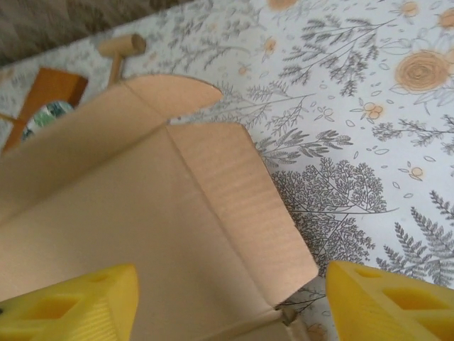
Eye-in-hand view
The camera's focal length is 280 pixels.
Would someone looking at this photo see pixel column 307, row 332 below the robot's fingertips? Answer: Yes
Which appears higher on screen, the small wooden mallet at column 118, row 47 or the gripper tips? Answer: The small wooden mallet at column 118, row 47
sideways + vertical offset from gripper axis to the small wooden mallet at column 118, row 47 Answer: Left 16.0 centimeters / up 6.4 centimeters
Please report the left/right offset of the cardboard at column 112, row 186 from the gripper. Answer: Left 7.9 centimeters
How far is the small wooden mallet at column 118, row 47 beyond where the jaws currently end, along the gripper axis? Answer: 37.2 centimeters
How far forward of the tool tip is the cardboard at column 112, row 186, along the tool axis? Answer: 9.4 centimeters
